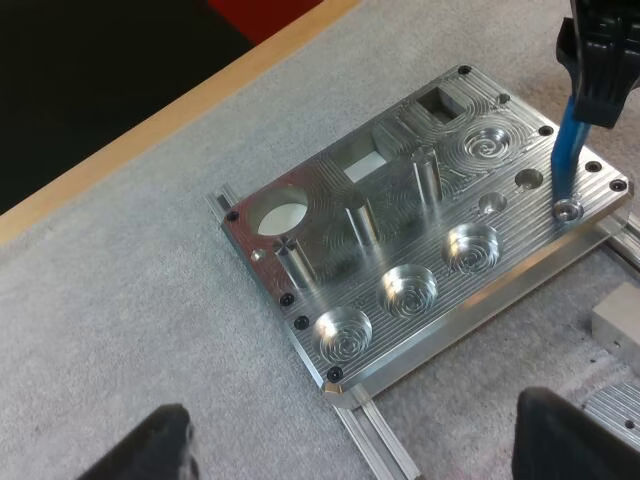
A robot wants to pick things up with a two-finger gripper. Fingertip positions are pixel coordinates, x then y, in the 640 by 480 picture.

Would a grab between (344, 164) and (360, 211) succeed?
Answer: No

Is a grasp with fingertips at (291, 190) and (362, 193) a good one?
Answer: No

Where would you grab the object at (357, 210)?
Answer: [[340, 237], [391, 218]]

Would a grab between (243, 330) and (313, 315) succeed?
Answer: No

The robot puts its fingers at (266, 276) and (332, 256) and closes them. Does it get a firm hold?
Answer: Yes

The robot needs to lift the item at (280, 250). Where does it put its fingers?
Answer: [[275, 283], [323, 255]]

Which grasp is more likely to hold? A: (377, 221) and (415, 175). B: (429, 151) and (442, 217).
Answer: B

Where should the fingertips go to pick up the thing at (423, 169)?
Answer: [[413, 208], [446, 160]]

